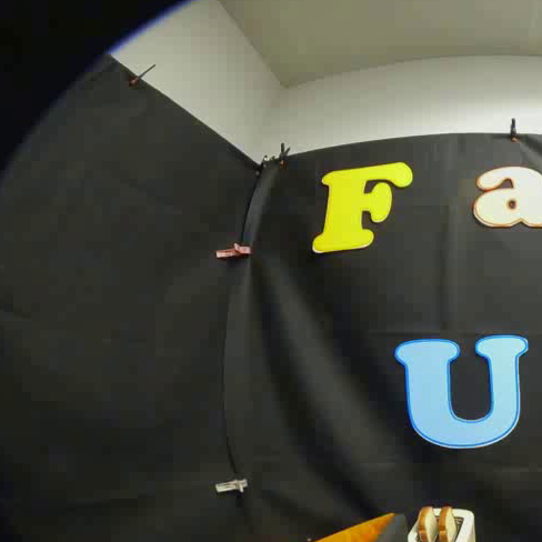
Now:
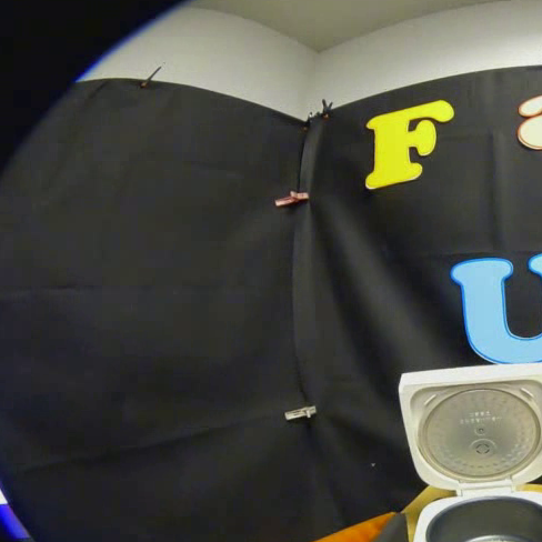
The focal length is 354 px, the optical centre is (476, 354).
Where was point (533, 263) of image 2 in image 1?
[480, 346]
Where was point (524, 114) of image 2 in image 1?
[482, 187]
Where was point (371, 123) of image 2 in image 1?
[327, 178]
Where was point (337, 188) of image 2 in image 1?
[281, 246]
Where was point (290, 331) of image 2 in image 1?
[220, 397]
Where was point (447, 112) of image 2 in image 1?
[405, 176]
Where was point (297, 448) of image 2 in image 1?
[228, 523]
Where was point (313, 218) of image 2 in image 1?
[253, 276]
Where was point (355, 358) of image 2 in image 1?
[289, 432]
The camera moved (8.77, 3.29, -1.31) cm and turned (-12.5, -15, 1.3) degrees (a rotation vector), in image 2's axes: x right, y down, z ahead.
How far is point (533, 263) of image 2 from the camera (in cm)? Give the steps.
Same point in image 1: (480, 346)
Lens distortion: too large to triangulate
Depth by eye ≈ 82.7 cm
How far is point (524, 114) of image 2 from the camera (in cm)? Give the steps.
Same point in image 1: (482, 187)
Lens distortion: too large to triangulate
Depth by eye ≈ 74.7 cm
